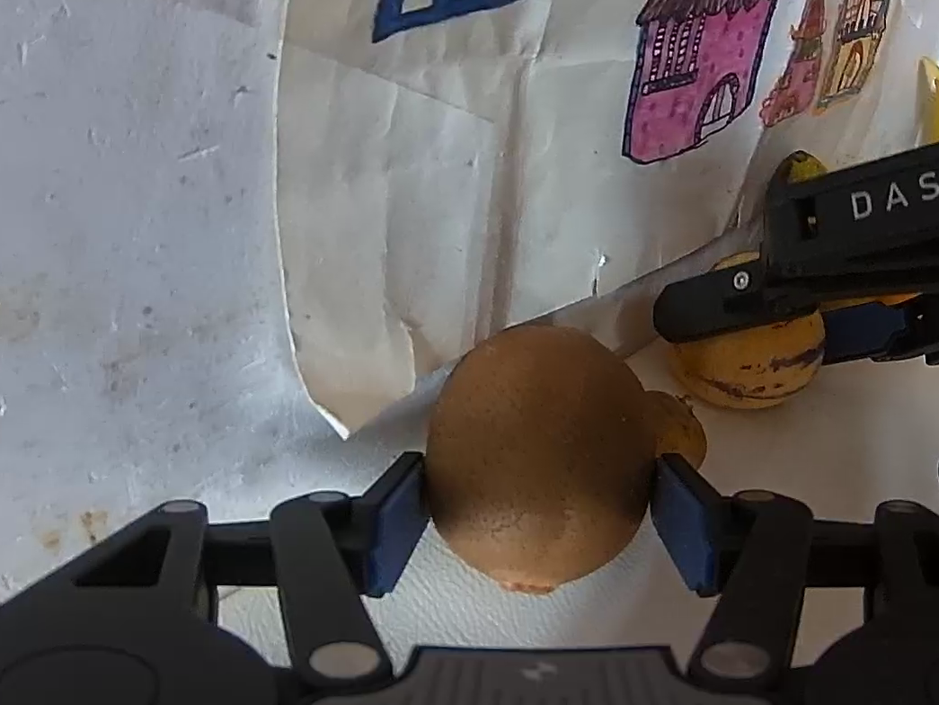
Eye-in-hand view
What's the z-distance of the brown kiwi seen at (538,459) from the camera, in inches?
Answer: 5.1 inches.
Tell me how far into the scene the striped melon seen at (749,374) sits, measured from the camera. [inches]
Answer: 7.8 inches.
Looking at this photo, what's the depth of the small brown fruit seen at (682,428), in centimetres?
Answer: 17.5 centimetres.
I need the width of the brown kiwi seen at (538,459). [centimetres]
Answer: 5.3 centimetres.
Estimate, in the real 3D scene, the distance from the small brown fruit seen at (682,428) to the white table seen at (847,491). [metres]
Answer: 0.071 metres.
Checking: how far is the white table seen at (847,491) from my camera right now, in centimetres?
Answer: 19.6 centimetres.
